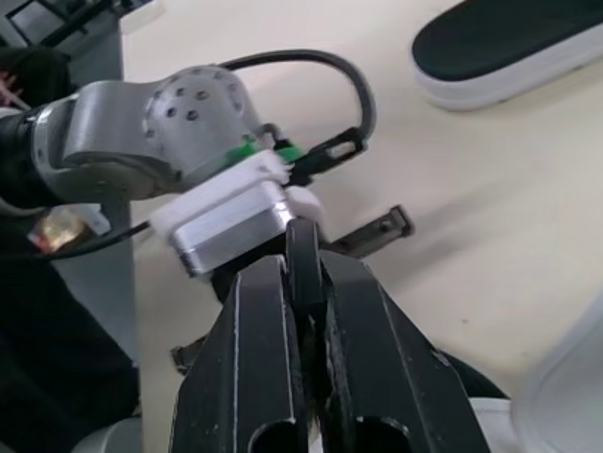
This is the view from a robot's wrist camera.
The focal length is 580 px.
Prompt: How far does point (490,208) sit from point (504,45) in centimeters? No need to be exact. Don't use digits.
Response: Eleven centimetres

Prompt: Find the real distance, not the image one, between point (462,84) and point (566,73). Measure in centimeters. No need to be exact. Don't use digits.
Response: Six centimetres

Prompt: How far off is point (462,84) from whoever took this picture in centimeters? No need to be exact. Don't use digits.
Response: Thirty-four centimetres

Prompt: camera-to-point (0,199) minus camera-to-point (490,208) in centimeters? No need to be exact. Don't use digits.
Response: Five centimetres

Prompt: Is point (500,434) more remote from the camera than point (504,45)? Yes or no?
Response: No

